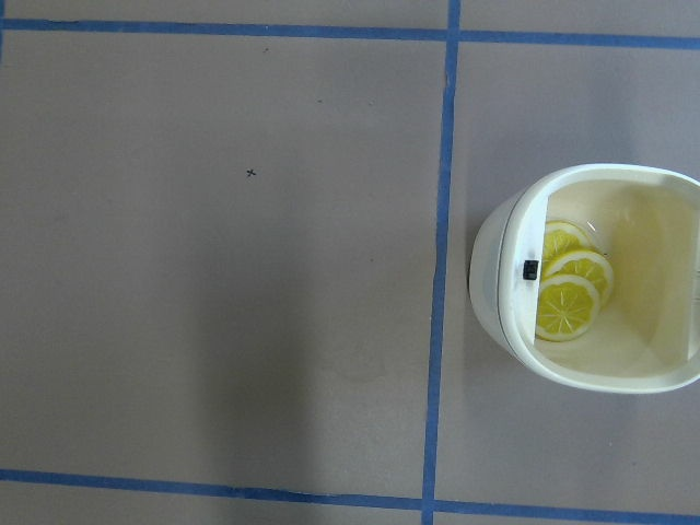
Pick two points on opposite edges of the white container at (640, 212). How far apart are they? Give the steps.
True size ≈ 12.8 cm
Edge pixels: (584, 165), (584, 387)
Size in pixels = 387 − 165 = 222 px
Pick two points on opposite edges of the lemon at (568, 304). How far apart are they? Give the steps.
True size ≈ 5.4 cm
Edge pixels: (568, 275), (568, 339)
Size in pixels = 339 − 275 = 64 px
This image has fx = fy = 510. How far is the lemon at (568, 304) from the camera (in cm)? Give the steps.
Distance = focal length × true size / size in pixels = 510 × 5.4 / 64 = 43.0 cm
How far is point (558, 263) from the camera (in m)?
0.41
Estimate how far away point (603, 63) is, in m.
0.43
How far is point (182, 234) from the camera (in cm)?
44.0
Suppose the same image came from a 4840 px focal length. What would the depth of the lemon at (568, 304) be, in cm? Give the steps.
Distance = focal length × true size / size in pixels = 4840 × 5.4 / 64 = 408.4 cm
